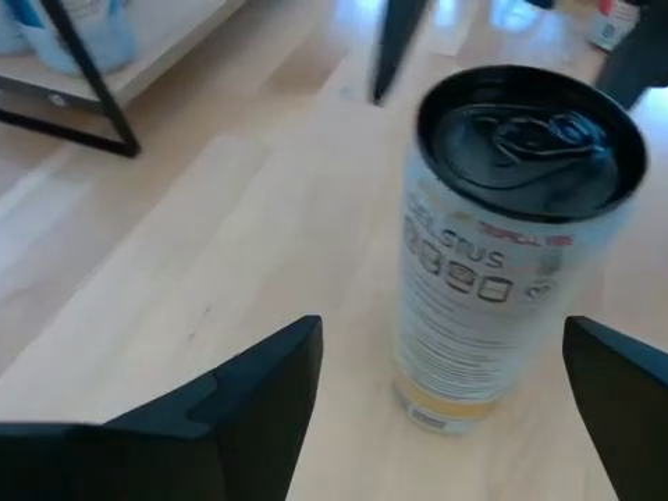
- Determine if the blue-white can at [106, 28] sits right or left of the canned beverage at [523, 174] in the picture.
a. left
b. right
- a
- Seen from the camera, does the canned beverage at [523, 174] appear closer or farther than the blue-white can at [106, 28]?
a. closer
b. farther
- a
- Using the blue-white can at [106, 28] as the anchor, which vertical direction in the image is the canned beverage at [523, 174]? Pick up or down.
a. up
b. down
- b
